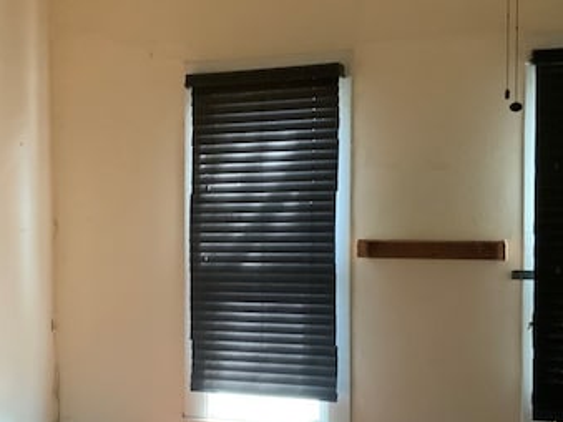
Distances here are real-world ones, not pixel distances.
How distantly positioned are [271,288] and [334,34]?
4.13ft

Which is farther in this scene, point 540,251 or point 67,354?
point 67,354

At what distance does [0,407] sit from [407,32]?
8.72 ft

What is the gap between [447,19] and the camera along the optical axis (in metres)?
3.72

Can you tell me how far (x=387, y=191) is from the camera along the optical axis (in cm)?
376

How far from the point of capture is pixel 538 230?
3.52 metres

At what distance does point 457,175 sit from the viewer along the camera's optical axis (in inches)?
144

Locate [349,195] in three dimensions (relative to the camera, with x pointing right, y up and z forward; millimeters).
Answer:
(319, 72, 3815)

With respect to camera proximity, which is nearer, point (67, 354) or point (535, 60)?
point (535, 60)

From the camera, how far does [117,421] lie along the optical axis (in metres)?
4.12

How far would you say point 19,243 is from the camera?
3941mm

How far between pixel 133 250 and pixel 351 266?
1.16m

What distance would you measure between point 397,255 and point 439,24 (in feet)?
3.50

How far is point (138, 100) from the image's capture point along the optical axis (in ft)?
13.6

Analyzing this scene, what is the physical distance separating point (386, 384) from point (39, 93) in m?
2.34

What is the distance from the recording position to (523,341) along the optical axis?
3.57m

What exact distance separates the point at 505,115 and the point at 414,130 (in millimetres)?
396

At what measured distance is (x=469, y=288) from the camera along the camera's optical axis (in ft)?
11.9

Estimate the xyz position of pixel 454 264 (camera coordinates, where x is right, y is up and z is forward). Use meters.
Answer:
(0.77, -0.25, 3.65)

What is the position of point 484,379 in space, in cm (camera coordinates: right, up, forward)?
(90, -76, 360)
